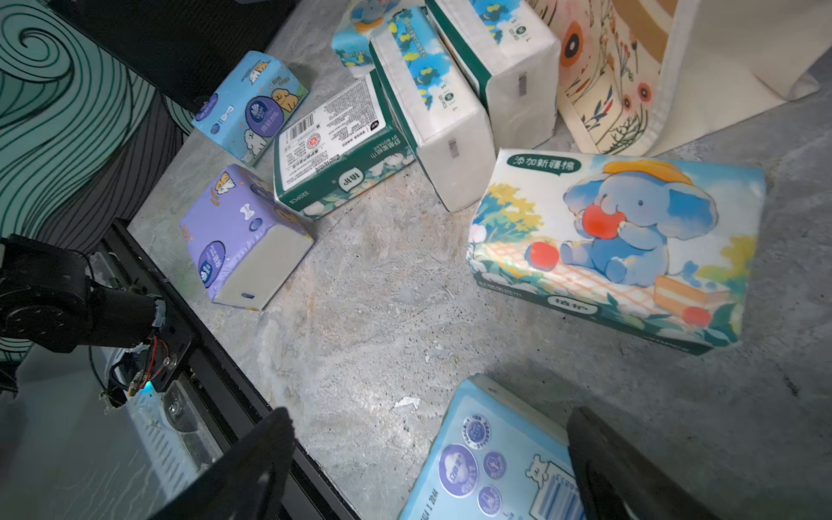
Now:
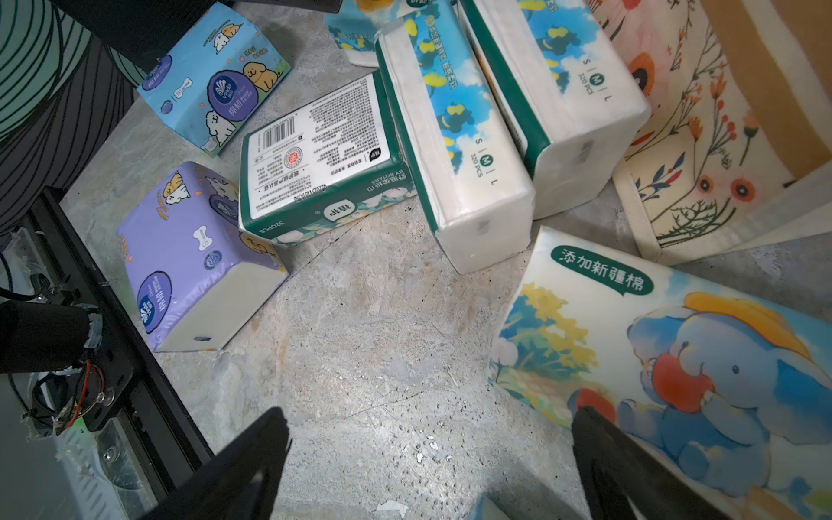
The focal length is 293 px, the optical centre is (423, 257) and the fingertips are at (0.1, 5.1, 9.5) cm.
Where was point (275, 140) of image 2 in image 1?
[299, 132]
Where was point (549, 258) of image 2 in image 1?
[505, 165]
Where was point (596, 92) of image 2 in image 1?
[520, 38]
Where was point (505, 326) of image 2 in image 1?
[477, 217]
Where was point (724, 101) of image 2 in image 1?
[617, 31]
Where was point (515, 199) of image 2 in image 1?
[471, 117]
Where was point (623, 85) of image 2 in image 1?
[538, 29]
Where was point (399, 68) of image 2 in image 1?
[386, 55]
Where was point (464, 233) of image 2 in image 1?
[439, 153]
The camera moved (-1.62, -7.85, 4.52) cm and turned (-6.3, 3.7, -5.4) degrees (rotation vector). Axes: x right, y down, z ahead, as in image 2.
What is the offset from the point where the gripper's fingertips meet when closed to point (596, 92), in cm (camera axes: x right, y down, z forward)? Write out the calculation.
Match in image 1: (520, 38)
Lens distortion: small, but non-square pixels can throw off triangulation
Depth by eye: about 14.2 cm
Right of the camera: about 8.4 cm
Down from the camera: about -7.5 cm
From the fingertips = (right, down, depth) - fingertips = (8.4, -7.5, 14.2) - (0.1, 5.1, 9.5) = (8.3, -12.6, 4.7) cm
Is that point where the fingertips would close? no
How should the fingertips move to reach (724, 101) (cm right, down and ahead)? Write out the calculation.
Match in image 1: (617, 31)
Lens distortion: small, but non-square pixels can throw off triangulation
Depth by eye: about 13.9 cm
Right of the camera: about 14.3 cm
Down from the camera: about -7.0 cm
From the fingertips = (right, down, depth) - fingertips = (14.3, -7.0, 13.9) - (0.1, 5.1, 9.5) = (14.2, -12.1, 4.4) cm
Is that point where the fingertips would close? no
